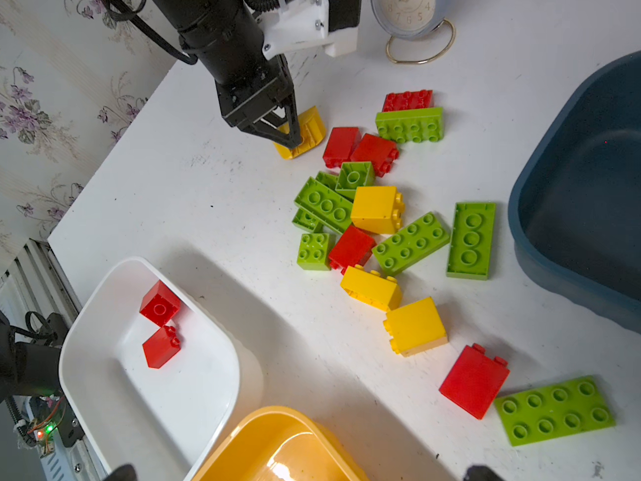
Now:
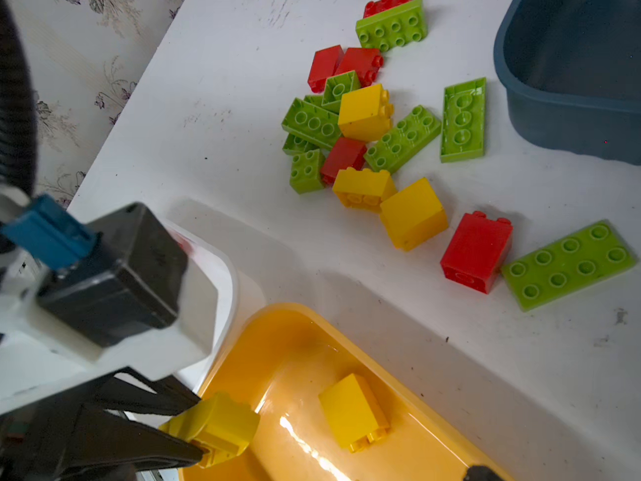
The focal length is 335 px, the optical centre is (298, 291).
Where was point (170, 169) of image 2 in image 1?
[173, 208]
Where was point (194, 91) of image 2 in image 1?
[204, 130]
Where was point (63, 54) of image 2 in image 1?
[69, 66]
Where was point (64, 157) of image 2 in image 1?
[60, 168]
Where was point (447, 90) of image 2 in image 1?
[459, 206]
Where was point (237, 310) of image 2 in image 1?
[237, 401]
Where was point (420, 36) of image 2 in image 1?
[436, 138]
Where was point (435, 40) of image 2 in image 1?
[449, 144]
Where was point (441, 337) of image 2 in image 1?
[431, 453]
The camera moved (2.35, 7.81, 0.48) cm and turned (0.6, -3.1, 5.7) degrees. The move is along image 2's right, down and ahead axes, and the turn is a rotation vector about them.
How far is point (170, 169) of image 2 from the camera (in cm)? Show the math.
In image 1: (173, 208)
Lens distortion: small, but non-square pixels can throw off triangulation
Estimated depth ≈ 49.1 cm
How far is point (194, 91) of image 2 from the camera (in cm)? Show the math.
In image 1: (204, 130)
Lens distortion: small, but non-square pixels can throw off triangulation
Estimated depth ≈ 51.5 cm
